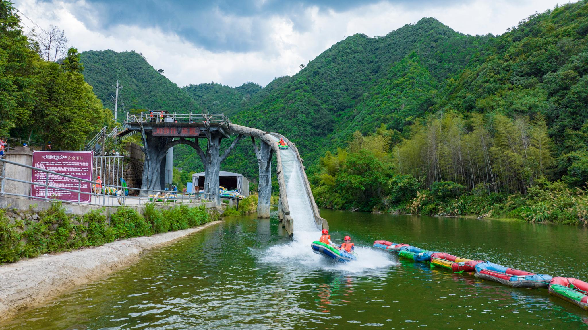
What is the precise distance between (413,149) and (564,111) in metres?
14.4

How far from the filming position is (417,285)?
8.45 meters

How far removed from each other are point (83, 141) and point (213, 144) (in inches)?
360

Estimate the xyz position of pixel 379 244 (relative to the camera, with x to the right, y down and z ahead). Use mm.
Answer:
(3467, 3240, 14219)

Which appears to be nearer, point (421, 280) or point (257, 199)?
point (421, 280)

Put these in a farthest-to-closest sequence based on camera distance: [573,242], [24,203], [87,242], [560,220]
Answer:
[560,220], [573,242], [87,242], [24,203]

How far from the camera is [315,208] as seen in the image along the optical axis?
18125mm

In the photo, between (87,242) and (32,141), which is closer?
(87,242)

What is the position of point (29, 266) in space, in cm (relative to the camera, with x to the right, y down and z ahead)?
(-531, 205, 704)

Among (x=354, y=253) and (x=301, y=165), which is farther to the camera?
(x=301, y=165)

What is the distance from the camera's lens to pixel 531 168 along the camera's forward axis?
29172 mm

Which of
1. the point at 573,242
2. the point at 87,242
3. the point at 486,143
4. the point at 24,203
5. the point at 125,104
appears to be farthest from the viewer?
the point at 125,104

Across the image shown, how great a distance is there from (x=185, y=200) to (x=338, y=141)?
155 feet

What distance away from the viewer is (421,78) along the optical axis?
227 ft

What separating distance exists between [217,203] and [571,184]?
1092 inches

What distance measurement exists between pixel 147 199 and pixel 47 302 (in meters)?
13.0

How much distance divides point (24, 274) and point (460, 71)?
235 feet

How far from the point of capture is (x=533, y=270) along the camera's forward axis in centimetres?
966

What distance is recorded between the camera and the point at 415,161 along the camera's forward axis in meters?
41.4

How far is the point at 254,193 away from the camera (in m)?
43.2

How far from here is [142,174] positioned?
102 feet

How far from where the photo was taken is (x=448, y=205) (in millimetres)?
34188

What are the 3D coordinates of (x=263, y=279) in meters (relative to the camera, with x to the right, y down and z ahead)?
(-0.77, 2.86, 8.73)
